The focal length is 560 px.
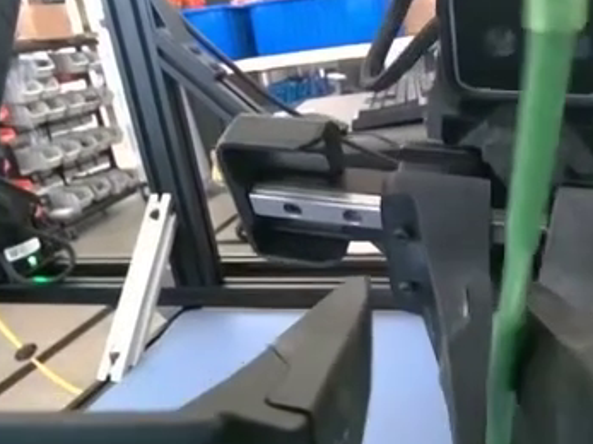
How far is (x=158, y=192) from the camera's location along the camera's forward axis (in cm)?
48.9

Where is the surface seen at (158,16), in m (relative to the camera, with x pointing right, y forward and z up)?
(-0.104, 0.440, 0.158)

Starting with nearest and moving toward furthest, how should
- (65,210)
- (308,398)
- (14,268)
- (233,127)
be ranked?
(308,398), (233,127), (14,268), (65,210)

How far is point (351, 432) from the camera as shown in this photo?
0.08 metres

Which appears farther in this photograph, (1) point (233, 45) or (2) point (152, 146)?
(1) point (233, 45)

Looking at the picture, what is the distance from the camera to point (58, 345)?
7.617 ft

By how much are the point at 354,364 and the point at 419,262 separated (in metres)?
0.08

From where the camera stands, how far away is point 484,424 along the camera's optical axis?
108 mm

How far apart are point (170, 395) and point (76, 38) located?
11.881 ft

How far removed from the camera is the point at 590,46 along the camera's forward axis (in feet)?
0.42

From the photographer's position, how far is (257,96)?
0.45m

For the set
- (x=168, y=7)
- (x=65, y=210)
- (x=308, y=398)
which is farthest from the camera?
(x=65, y=210)

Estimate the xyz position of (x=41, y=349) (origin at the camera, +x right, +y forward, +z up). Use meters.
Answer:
(-0.962, 2.315, -0.488)

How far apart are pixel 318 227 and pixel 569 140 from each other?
3.42 inches

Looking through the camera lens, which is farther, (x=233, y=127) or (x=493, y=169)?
(x=233, y=127)

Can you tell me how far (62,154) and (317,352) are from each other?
3.87 metres

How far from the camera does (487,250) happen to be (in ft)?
0.44

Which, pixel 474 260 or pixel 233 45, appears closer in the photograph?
pixel 474 260

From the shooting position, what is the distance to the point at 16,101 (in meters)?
3.40

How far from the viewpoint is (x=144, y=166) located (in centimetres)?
48.5

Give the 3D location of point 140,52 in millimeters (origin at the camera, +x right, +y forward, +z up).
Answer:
(-118, 448, 132)

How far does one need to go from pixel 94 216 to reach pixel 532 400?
394.0 cm

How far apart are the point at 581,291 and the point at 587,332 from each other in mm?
58
